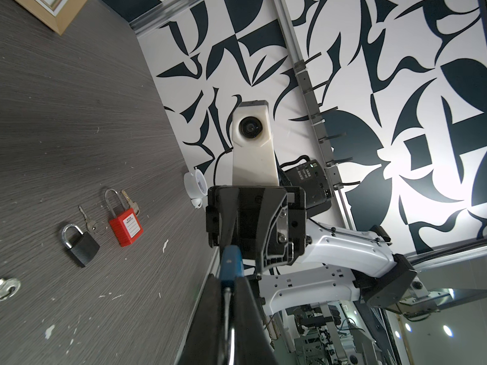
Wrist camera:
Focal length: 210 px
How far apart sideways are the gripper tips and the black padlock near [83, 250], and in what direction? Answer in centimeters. Left 17.4 cm
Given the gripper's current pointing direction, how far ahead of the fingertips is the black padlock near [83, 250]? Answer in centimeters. 12.9 cm
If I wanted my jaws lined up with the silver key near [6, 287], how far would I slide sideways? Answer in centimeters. Left 19.7 cm
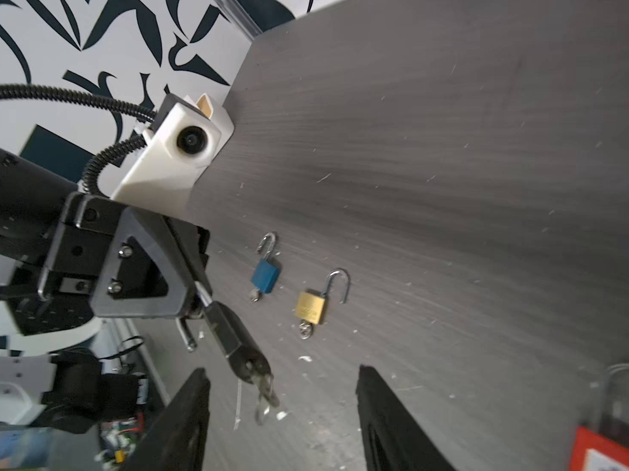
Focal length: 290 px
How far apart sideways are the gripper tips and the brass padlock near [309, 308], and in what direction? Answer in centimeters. Right 3.1 cm
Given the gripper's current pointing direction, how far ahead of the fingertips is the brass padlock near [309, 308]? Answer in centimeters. 18.3 cm
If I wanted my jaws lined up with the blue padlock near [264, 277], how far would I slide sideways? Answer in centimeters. Left 2.3 cm
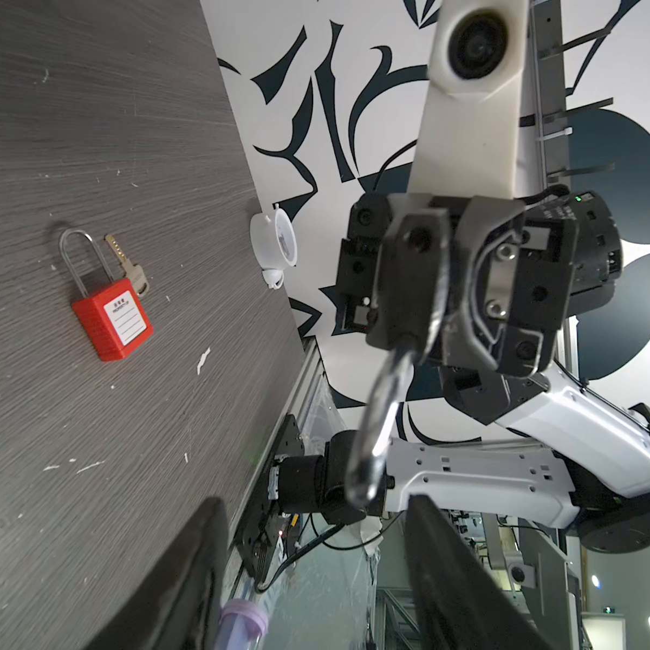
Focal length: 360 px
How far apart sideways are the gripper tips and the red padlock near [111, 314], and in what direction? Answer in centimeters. Left 13.8 cm
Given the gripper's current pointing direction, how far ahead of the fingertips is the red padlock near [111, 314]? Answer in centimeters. 16.5 cm
